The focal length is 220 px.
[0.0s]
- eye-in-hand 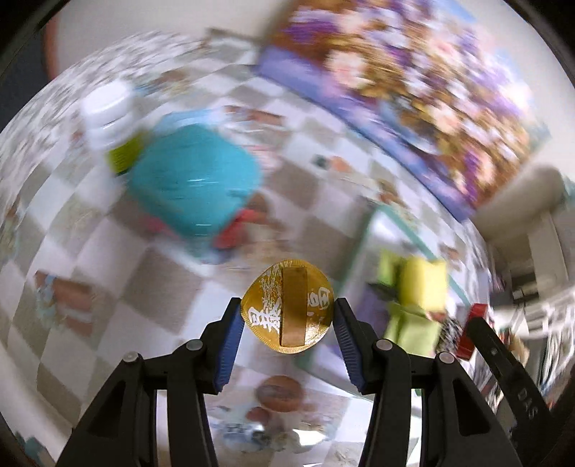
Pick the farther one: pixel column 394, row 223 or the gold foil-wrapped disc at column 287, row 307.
My answer is pixel column 394, row 223.

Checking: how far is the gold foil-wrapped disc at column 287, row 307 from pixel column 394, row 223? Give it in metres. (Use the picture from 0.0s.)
Roughly 0.248 metres in a straight line.

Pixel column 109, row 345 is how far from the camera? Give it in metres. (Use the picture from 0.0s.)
0.138 metres.

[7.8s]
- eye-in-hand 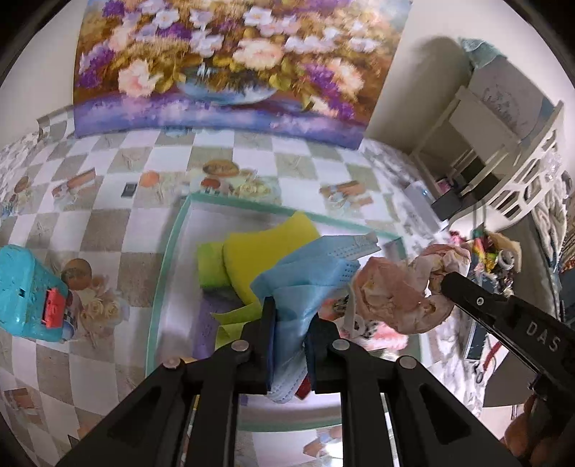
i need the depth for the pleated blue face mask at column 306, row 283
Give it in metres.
I'd estimate 0.096 metres.

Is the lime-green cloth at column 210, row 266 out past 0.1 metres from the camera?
yep

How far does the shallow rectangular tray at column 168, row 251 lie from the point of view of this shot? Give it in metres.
The camera is 0.194 metres from the shallow rectangular tray at column 168, row 251.

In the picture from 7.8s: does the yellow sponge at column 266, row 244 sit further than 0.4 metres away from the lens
nope

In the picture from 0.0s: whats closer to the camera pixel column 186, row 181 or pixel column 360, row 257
Pixel column 186, row 181, by the look of it.

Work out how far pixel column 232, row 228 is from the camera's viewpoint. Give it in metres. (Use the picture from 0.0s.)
Pixel column 232, row 228 sits about 0.174 metres away.

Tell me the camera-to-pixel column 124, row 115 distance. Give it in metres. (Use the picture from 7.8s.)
Roughly 0.258 metres.

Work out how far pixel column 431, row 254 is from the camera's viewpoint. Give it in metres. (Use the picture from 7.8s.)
It's roughly 0.142 metres from the lens.

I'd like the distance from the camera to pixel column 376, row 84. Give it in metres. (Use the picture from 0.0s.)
It's roughly 0.295 metres from the lens.

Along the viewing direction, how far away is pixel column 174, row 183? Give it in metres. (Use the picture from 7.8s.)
0.262 metres or so.

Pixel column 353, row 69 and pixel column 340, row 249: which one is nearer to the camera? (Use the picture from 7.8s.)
That's pixel column 340, row 249.

